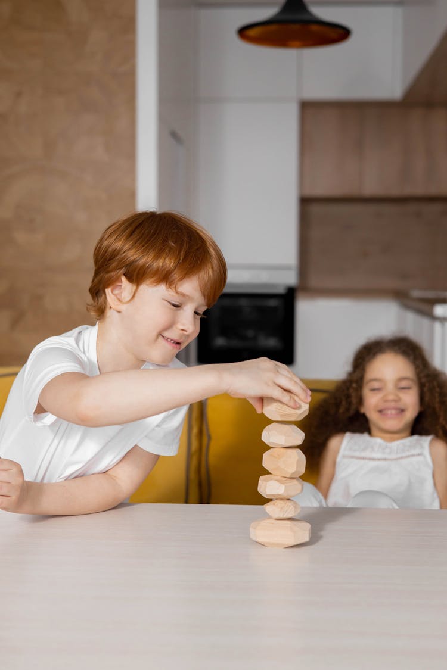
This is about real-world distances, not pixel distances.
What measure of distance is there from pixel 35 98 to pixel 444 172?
2.45 metres

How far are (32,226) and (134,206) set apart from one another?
0.44 m

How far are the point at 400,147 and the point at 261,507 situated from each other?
3.92 metres

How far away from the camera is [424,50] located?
344 cm

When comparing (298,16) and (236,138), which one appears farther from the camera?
(236,138)

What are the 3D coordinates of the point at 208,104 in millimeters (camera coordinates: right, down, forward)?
(-82, -1303, 4332)

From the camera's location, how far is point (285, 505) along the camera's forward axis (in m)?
0.78

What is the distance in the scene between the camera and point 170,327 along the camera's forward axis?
0.95 metres

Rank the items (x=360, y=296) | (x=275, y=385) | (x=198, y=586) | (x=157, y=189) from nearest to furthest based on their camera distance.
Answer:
1. (x=198, y=586)
2. (x=275, y=385)
3. (x=157, y=189)
4. (x=360, y=296)

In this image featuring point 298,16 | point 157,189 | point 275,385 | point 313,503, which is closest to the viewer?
point 275,385

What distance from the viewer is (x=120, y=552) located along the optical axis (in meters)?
0.72

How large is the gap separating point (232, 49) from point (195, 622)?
4.16 metres

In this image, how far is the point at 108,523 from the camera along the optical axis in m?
0.83

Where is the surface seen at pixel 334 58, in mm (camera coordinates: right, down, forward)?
(623, -1553, 4297)

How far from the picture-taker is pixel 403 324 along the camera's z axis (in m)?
4.05

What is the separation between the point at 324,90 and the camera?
4.31m

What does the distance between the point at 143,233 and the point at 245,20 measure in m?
3.68

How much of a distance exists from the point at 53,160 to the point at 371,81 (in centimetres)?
202

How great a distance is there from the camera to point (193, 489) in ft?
5.14

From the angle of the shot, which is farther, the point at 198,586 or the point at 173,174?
the point at 173,174

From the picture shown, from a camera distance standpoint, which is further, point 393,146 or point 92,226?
point 393,146

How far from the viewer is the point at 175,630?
1.80ft

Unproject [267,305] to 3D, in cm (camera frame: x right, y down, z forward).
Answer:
(24, -17, 425)
